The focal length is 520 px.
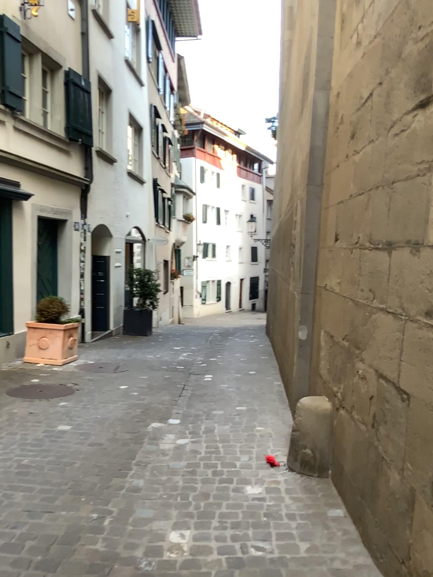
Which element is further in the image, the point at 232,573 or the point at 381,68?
the point at 381,68

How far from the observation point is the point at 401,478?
208 centimetres

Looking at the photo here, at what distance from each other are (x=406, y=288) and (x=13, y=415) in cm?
349

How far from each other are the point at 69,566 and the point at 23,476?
1.07m

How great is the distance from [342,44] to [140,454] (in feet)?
10.7

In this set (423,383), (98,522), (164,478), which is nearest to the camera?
(423,383)

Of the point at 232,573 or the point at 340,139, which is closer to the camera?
the point at 232,573

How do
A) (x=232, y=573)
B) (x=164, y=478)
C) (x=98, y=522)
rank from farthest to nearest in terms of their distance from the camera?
(x=164, y=478) > (x=98, y=522) > (x=232, y=573)

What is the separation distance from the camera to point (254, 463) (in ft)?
11.4

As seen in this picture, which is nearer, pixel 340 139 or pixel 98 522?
pixel 98 522

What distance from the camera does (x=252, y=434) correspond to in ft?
13.5

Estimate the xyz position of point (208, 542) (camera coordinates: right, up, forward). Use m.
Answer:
(-0.04, -1.22, 2.48)

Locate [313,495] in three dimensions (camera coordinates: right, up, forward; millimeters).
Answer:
(565, -1207, 3015)

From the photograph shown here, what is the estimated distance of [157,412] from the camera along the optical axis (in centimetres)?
467

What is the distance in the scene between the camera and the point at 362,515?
2486 millimetres

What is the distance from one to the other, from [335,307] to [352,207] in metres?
0.74

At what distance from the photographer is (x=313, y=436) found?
3391 mm

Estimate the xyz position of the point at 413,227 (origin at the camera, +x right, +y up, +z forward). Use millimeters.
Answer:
(792, 246, 2081)

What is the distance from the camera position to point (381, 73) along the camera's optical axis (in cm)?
266

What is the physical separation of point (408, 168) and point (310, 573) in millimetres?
1784

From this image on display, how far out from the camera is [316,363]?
410cm

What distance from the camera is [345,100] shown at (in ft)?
11.7

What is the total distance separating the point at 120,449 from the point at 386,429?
209cm
